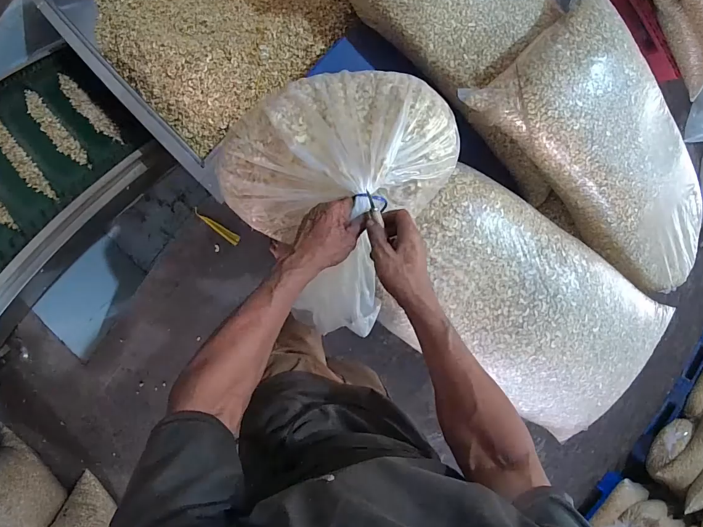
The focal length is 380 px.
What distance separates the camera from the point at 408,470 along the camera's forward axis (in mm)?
302

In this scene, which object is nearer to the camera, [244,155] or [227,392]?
[227,392]

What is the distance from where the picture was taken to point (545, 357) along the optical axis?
81.9cm

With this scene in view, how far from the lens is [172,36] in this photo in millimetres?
994

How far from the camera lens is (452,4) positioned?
2.603 ft

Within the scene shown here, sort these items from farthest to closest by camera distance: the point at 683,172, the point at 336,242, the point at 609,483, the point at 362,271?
the point at 609,483 > the point at 683,172 > the point at 362,271 > the point at 336,242

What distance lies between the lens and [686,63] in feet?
3.662

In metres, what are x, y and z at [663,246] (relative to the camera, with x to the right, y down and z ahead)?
(0.932, -0.044, 0.854)

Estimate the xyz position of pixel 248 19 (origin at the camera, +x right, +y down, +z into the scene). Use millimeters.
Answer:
(-375, -858, 1107)

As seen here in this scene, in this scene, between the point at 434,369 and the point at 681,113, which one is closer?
the point at 434,369

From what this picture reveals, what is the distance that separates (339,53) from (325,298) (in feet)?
2.492

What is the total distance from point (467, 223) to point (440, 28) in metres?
0.517

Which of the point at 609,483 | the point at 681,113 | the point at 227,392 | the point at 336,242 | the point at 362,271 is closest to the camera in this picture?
the point at 227,392

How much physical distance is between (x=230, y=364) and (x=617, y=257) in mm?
1064

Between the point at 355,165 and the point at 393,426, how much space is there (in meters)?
0.369

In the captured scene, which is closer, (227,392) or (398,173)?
(227,392)

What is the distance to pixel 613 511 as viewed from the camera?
160.8 centimetres

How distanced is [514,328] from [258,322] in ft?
2.039

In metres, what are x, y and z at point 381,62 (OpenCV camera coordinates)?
(0.125, -0.899, 1.532)

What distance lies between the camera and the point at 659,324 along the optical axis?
2.862 ft

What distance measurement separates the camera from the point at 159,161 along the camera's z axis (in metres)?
1.934

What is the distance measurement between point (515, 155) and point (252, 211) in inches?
29.35

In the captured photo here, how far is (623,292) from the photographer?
0.831 meters
